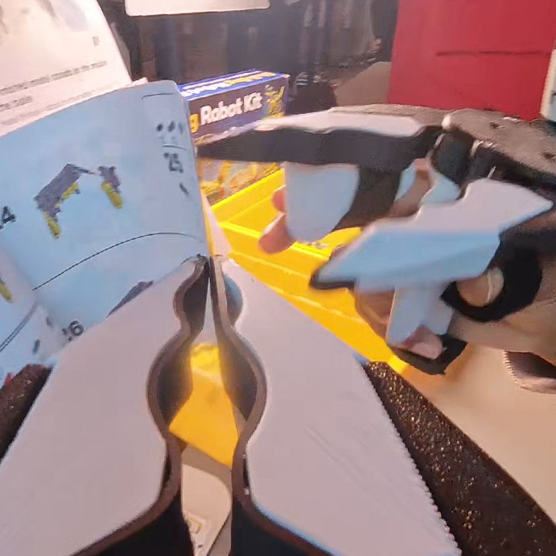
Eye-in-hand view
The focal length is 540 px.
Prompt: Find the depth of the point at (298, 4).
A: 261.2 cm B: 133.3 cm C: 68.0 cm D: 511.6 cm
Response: C

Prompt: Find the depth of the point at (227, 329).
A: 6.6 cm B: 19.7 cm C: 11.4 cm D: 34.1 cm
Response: C

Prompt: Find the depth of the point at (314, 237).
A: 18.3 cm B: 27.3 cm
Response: B

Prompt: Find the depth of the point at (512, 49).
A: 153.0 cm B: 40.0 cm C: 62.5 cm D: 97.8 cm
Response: D

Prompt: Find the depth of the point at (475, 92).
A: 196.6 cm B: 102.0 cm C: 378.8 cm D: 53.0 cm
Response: B

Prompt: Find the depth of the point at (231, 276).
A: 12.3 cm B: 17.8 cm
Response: A

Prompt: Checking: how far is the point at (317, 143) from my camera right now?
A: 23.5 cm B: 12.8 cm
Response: A

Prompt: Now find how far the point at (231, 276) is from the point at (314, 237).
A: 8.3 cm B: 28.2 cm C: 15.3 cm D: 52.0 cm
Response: C

